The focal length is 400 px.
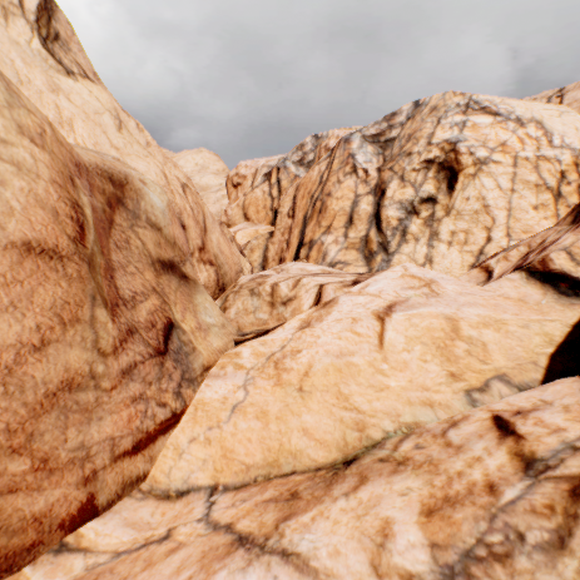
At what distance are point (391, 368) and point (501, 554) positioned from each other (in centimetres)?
392

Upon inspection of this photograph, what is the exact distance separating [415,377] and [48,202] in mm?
6537

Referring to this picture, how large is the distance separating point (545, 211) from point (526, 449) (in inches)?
639

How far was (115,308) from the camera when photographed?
22.0 ft

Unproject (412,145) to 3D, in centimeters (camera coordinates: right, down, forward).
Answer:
(651, -760, 2083)

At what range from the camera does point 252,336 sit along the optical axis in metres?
10.2

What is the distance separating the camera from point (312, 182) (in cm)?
2831

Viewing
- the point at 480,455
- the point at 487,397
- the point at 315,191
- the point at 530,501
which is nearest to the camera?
the point at 530,501

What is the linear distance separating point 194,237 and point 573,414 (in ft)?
35.7

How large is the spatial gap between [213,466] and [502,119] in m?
20.3

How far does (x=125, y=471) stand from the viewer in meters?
6.93

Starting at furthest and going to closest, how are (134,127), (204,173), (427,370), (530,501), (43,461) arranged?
(204,173) > (134,127) > (427,370) > (43,461) > (530,501)

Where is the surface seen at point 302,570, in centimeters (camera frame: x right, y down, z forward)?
(15, 312, 442)

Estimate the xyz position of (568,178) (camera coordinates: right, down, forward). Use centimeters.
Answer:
(1238, -497, 1716)

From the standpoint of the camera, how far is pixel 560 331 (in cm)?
734

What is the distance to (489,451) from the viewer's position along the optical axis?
16.1 ft

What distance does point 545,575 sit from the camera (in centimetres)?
349

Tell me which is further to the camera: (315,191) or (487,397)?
(315,191)

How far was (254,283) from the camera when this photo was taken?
482 inches

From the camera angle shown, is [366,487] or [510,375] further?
[510,375]

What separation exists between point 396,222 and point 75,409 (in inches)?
672

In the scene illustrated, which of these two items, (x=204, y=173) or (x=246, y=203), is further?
(x=204, y=173)

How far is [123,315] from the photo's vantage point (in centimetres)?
681
